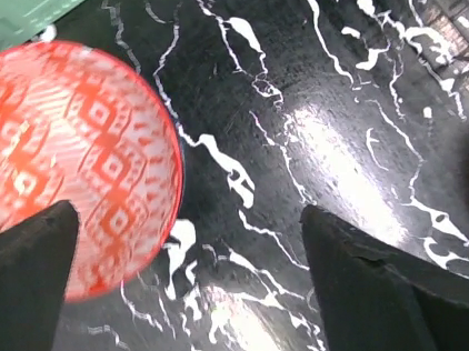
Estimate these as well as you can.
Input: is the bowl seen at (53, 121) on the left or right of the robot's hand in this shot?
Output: Left
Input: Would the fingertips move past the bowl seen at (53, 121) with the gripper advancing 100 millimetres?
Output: Yep
